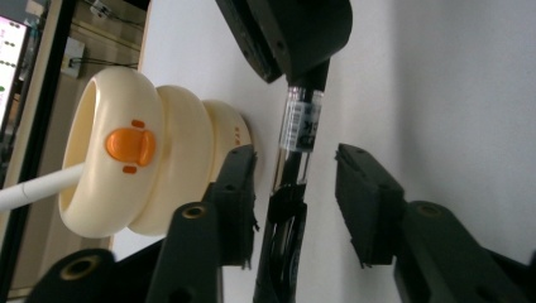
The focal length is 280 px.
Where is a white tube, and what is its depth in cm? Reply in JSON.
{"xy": [38, 188], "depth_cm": 16.3}
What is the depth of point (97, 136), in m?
0.13
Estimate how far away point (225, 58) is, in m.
0.25
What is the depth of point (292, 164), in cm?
9.1
